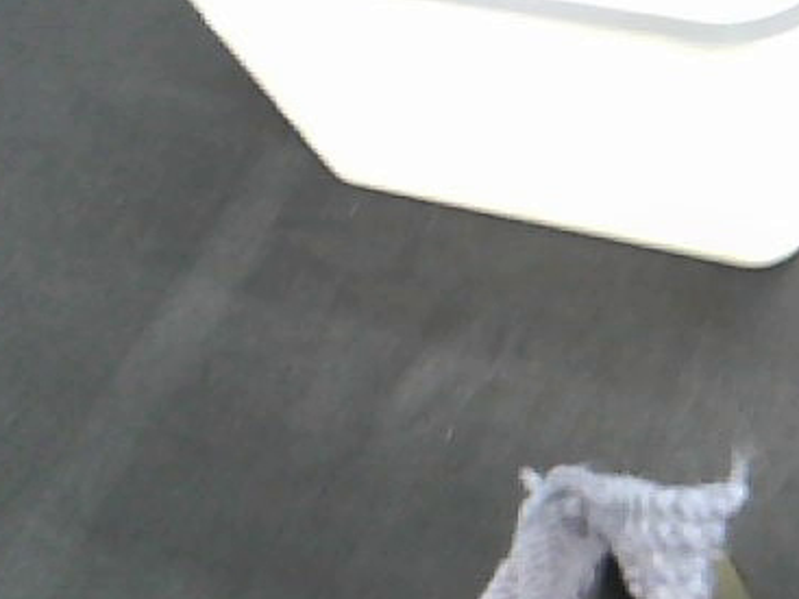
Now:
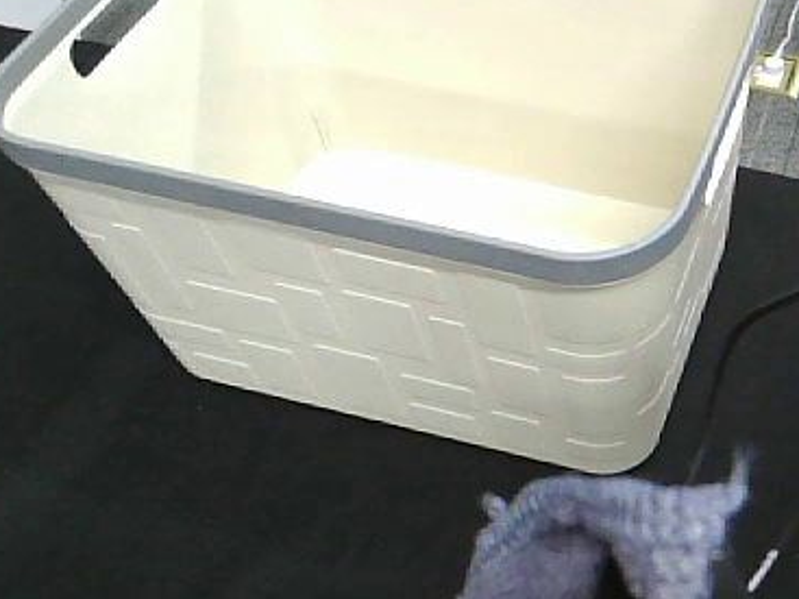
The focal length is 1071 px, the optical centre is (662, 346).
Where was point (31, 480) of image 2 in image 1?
[203, 285]
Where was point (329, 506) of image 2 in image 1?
[484, 303]
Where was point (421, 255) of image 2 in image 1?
[559, 28]
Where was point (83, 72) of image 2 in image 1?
out of view
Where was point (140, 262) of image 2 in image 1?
[279, 59]
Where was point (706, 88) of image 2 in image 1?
out of view
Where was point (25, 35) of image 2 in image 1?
out of view
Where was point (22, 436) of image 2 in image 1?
[190, 244]
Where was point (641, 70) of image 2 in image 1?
out of view
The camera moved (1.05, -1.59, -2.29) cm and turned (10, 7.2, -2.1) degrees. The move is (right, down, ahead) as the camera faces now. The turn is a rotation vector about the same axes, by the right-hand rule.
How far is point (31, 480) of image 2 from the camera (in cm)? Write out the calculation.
Same point in image 1: (203, 285)
Lens distortion: too large to triangulate
Estimated depth ≈ 63.6 cm
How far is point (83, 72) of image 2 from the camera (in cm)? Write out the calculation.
Same point in image 1: out of view, so can't triangulate
Estimated depth ≈ 60.0 cm
